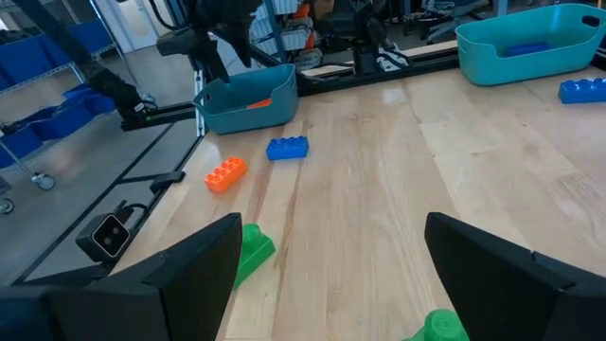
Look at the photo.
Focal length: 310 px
If the image were displayed upside down on a monitor, which of the orange brick near [225, 174] or the green block near [258, 244] would a viewer see further up the screen?
the green block
To get closer to the green block near [258, 244], which way should the gripper slide sideways in the camera's view, right or left?
left
